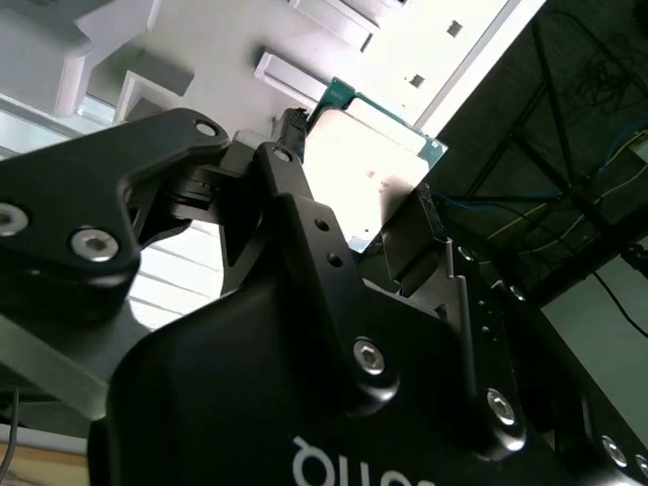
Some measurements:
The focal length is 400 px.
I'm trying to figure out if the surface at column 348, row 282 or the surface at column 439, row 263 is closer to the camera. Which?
the surface at column 348, row 282
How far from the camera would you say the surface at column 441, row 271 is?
120 millimeters
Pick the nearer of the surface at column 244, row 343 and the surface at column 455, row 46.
the surface at column 244, row 343
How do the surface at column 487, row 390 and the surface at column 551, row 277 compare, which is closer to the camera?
the surface at column 487, row 390
